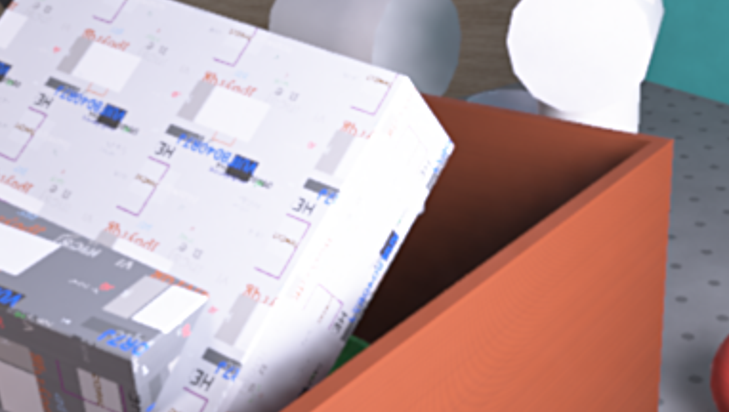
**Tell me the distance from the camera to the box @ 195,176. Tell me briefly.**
433 mm or so.

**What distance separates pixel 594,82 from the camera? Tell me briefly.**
Estimated at 643 mm.

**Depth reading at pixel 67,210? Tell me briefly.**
450 mm from the camera.

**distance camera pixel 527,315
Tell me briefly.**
429 mm, roughly.

